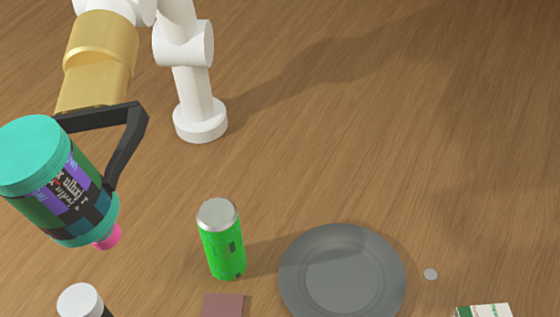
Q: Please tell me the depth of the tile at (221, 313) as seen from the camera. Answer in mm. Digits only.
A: 696
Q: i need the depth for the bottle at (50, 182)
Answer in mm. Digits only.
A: 398
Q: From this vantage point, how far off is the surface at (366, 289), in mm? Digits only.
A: 716
